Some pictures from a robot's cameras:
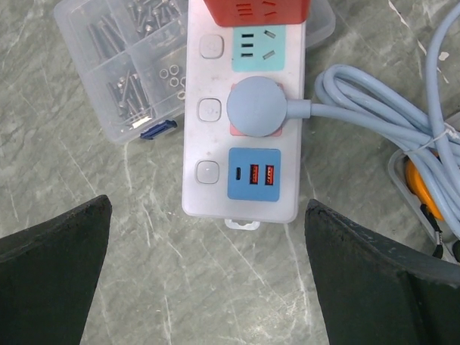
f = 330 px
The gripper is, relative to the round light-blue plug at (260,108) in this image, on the left.
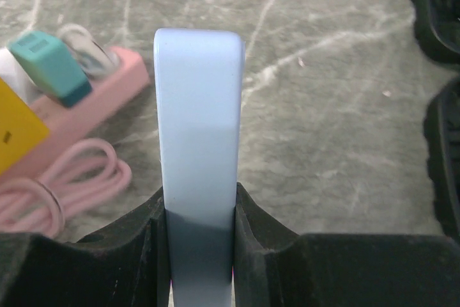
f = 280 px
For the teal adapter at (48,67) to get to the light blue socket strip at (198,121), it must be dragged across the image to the right.
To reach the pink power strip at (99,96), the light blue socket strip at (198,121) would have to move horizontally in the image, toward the left.
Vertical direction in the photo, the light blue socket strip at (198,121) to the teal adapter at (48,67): up.
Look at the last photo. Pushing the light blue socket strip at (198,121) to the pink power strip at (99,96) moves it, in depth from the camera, farther
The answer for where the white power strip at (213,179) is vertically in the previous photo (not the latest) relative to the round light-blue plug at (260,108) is down.
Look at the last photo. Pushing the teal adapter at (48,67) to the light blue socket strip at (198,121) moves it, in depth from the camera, closer
